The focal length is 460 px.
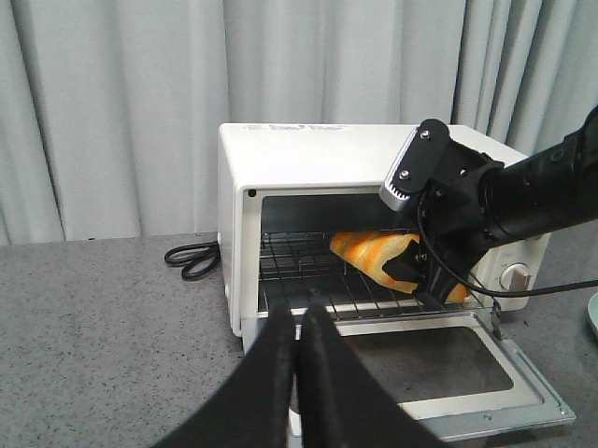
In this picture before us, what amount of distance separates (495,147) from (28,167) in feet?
1.998

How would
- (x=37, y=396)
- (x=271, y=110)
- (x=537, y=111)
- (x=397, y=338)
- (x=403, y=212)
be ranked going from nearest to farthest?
(x=403, y=212) → (x=37, y=396) → (x=397, y=338) → (x=271, y=110) → (x=537, y=111)

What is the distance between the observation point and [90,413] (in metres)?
0.418

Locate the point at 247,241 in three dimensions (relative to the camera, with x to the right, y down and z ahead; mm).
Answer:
(-50, 36, 436)

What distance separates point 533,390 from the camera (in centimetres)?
43.6

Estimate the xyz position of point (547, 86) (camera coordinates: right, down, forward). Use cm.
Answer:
(42.2, -20.0, 78.9)

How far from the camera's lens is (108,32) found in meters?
0.591

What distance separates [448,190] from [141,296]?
40.2 centimetres

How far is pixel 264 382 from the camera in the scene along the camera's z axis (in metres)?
0.073

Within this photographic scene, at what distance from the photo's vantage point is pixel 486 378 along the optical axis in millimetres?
468

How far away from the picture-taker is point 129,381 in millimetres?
454

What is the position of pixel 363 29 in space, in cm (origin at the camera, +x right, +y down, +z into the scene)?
(9.2, -25.2, 66.7)

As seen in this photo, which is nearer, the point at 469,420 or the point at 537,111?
the point at 469,420

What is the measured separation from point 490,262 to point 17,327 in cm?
53.2

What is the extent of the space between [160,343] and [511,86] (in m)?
0.684

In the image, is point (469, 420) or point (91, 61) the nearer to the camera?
point (469, 420)

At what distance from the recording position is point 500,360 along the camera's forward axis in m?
0.476

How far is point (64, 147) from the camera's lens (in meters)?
0.625

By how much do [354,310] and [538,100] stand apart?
0.543m

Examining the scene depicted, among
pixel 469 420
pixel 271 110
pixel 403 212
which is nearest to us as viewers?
pixel 403 212

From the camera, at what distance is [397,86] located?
2.331 ft

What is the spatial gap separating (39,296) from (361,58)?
1.764ft

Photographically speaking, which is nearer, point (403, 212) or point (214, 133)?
point (403, 212)
